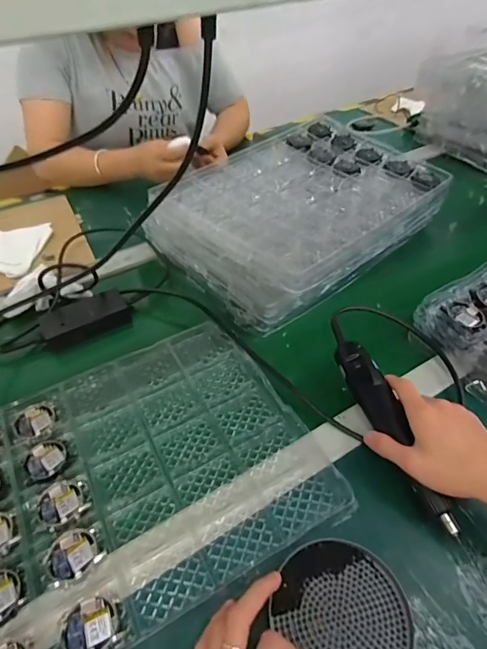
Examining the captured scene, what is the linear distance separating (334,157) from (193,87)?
0.440 metres

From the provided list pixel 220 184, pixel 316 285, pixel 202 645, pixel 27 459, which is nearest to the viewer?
pixel 202 645

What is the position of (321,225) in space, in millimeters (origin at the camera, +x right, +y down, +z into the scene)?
(114, -145, 608)

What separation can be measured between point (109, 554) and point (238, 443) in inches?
6.48

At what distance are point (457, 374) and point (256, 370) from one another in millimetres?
250

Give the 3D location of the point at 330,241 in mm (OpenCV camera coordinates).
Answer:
(120, -116, 578)

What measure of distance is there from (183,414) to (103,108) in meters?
0.732

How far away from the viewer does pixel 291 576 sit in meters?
0.365

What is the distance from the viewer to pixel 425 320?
53.8 centimetres

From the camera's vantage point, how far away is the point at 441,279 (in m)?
1.091

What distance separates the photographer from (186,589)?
366mm

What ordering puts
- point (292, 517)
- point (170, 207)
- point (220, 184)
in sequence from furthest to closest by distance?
1. point (220, 184)
2. point (170, 207)
3. point (292, 517)

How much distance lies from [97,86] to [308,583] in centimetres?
95.8

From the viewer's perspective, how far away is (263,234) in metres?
0.575

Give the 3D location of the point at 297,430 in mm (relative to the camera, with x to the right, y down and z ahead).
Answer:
(61, 119, 468)

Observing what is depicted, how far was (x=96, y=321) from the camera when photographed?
59.2 centimetres

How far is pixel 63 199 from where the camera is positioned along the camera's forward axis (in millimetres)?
815

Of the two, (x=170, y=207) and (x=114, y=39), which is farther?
(x=114, y=39)

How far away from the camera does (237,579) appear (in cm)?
37.2

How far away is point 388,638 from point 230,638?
0.134 meters

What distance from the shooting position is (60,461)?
1.498 feet

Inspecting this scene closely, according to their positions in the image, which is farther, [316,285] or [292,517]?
[316,285]
